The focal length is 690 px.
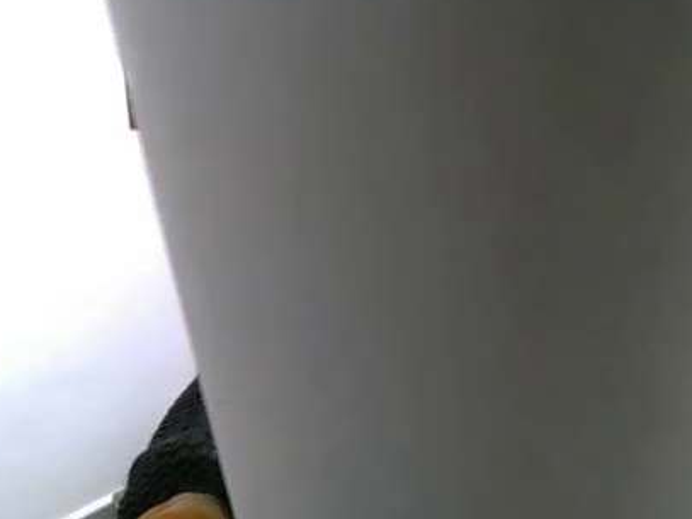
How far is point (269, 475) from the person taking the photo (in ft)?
0.21

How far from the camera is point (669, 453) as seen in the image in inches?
2.27

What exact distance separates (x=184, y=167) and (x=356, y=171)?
0.55 inches

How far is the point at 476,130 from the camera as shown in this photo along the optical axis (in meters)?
0.05

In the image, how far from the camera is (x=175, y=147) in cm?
5.4

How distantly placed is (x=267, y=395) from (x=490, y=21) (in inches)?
1.39

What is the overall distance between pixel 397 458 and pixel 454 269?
17 millimetres

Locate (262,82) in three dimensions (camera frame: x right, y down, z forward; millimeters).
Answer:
(-6, -13, 50)

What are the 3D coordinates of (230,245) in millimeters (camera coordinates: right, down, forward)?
(-9, -1, 55)

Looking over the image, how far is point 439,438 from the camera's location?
5.7cm

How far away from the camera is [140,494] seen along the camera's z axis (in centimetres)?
7.3

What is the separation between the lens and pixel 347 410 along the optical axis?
57 mm

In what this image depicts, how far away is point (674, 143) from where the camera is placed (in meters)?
0.05

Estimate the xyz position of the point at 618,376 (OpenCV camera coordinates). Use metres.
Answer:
(0.022, 0.009, 0.055)

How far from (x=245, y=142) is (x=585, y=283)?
0.03m

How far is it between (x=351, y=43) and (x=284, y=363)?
0.086ft

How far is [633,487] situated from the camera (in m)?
0.06
